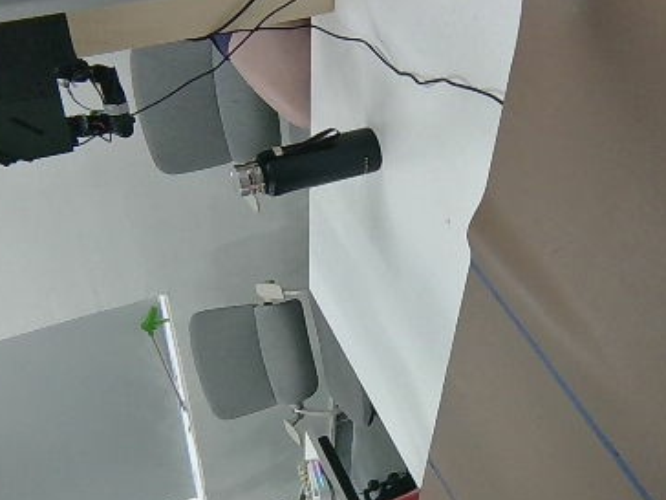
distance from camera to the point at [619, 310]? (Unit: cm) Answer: ~67.2 centimetres
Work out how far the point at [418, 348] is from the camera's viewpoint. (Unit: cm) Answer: ~139.9 centimetres
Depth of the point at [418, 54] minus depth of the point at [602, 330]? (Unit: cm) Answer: ~42.4 centimetres
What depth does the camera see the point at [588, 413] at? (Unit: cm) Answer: ~75.7 centimetres
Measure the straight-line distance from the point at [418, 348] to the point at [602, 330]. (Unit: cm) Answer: ~71.0 centimetres
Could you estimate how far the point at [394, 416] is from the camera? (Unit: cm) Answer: ~160.7 centimetres
